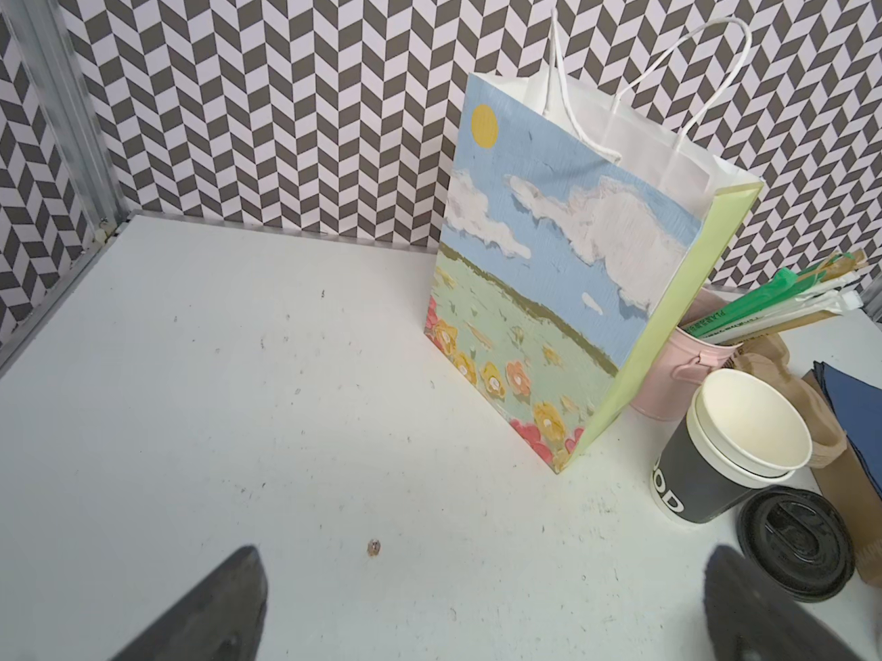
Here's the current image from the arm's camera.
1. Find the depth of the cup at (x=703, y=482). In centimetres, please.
Somewhere near 38.8 cm.
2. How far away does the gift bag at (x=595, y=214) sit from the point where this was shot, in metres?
It's about 0.309 m away.
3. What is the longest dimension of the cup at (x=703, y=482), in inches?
Looks like 5.4 in.
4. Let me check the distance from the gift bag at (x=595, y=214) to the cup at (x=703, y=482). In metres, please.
Just about 0.241 m.
